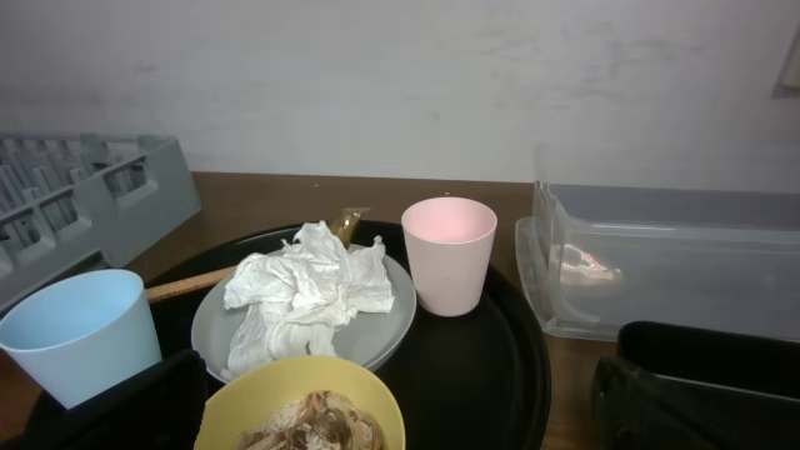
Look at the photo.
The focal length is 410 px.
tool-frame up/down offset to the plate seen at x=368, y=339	Down 15 centimeters.
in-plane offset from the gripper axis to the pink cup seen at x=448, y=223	Right 4 centimeters; down 8 centimeters.
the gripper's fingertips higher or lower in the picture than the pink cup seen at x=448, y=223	Lower.
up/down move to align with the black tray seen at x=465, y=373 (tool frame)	Down 16 centimeters.
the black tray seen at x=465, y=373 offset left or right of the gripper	Right 5 centimeters.
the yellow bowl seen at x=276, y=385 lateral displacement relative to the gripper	Left 8 centimeters.
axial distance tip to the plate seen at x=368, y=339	19 centimeters.
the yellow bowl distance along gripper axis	12 centimeters.
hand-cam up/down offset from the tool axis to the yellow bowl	Down 13 centimeters.
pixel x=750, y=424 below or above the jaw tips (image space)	Below.
